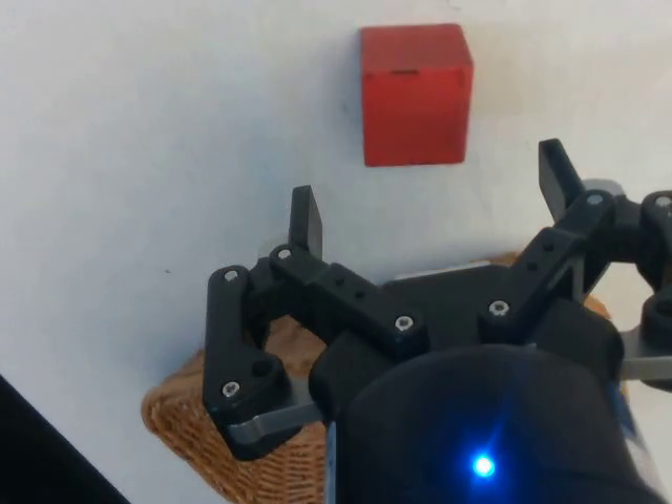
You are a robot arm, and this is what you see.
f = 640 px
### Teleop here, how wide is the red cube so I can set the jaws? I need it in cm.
about 4.7 centimeters

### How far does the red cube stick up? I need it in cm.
about 5.4 centimeters

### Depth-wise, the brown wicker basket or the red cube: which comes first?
the red cube

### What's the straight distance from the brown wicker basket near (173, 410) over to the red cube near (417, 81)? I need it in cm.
about 27.8 centimeters

